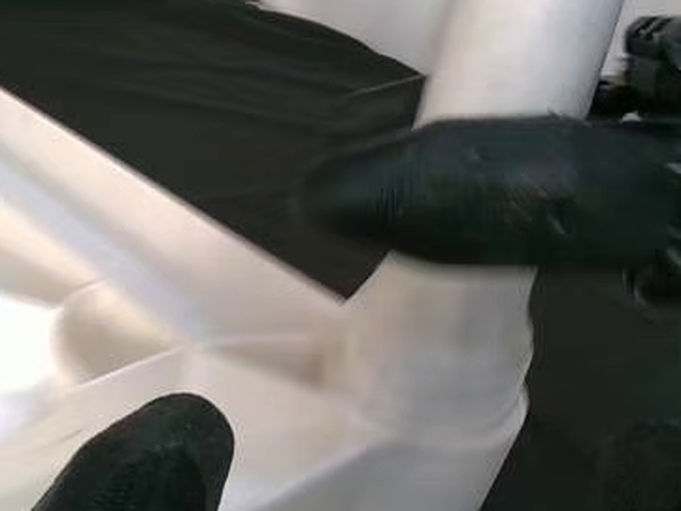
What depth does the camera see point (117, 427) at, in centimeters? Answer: about 8.8 cm
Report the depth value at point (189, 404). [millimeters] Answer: about 96 mm
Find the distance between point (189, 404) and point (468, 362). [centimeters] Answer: about 13.5 cm
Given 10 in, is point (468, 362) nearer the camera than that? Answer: yep
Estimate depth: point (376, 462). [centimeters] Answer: about 22.6 cm
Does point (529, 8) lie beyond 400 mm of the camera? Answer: nope
